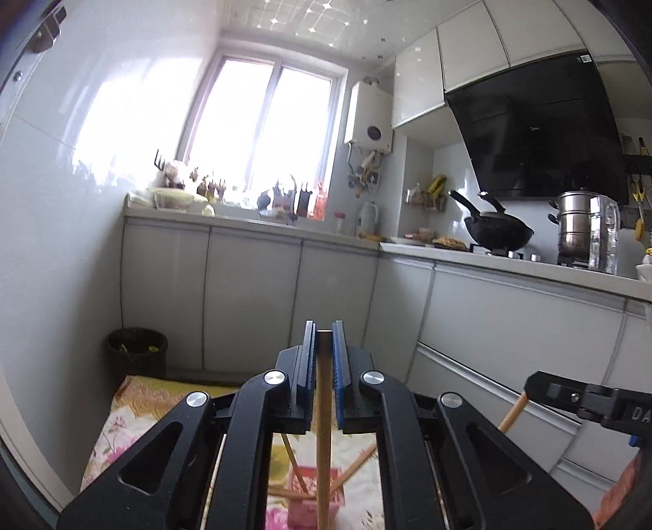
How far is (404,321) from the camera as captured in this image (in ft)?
3.330

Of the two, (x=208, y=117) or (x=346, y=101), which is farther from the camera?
(x=346, y=101)

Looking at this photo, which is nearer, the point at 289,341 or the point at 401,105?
the point at 289,341

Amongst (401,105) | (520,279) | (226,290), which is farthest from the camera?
(401,105)

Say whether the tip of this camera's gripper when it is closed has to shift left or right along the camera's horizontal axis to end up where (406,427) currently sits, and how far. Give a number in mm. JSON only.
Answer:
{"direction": "right", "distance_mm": 22}

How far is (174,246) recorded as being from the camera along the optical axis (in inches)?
34.73

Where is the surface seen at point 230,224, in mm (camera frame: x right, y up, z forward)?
(-383, 171, 955)

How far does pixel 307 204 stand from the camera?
5.308 ft

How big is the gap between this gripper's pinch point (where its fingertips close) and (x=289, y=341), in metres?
1.062

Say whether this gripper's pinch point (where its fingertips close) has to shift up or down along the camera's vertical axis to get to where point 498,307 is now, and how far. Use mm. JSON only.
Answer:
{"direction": "down", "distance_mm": 87}

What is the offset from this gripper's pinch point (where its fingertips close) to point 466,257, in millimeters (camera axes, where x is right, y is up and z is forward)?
(462, 67, 604)

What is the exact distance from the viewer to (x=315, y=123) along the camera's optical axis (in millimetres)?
1687

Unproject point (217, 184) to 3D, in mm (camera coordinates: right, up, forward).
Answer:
(-690, 522, 1442)

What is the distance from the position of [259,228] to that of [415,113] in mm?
1103

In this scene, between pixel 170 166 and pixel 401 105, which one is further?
pixel 401 105

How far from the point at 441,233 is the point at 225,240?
1.281 metres

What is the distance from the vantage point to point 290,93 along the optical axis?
1590 mm

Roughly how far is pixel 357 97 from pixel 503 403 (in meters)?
1.882

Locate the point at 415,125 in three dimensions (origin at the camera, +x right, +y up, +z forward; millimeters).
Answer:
(556, 869, 1305)

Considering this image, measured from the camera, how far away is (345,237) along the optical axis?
1.157 meters

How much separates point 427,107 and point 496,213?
75.1 cm

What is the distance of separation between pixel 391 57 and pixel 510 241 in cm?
167.2

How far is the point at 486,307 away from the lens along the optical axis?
658 mm

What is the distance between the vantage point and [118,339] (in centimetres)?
70.4

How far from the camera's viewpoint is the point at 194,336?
956mm

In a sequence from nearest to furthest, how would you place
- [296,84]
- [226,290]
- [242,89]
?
[226,290]
[242,89]
[296,84]

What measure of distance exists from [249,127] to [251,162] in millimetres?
277
